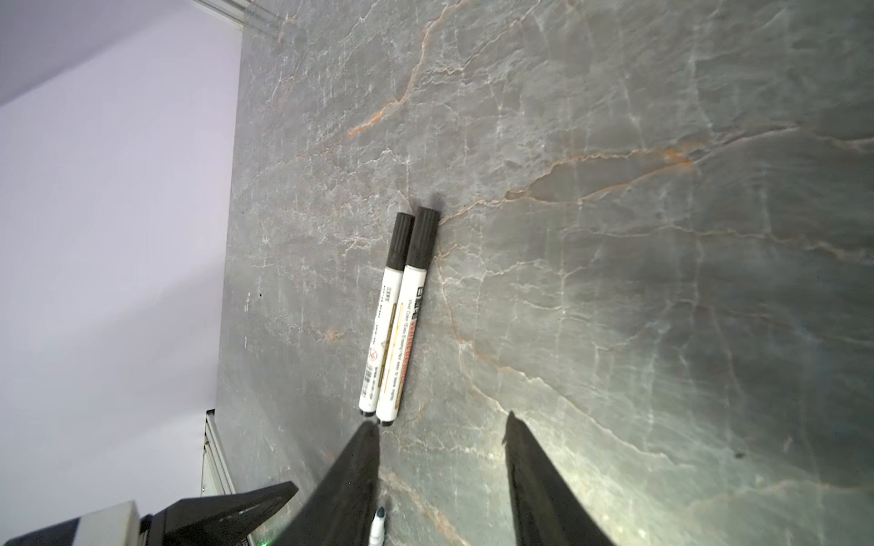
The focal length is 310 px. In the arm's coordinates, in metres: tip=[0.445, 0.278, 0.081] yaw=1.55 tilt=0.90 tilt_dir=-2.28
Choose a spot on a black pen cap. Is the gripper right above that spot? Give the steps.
Black pen cap: at (398, 245)
Where the gripper would land: (537, 385)
Gap right in the image ≈ -0.087 m
Gap up in the image ≈ 0.066 m
Image right, in the arm's axes = (cos(yaw), sin(yaw)) = (cos(1.55), sin(1.55)) = (0.021, 1.000)
Image up, in the arm's axes = (-sin(yaw), cos(yaw)) = (-1.000, 0.021)
Move = gap right × image right + gap up × image up = -0.087 × (0.021, 1.000) + 0.066 × (-1.000, 0.021) = (-0.068, -0.086) m
Goal = tip + move = (0.445, 0.278) + (-0.068, -0.086) = (0.377, 0.192) m
Length of the move = √((-0.068)² + (-0.086)²) = 0.110 m
Lined up (within 0.02 m)? 0.110 ≥ 0.02, so no
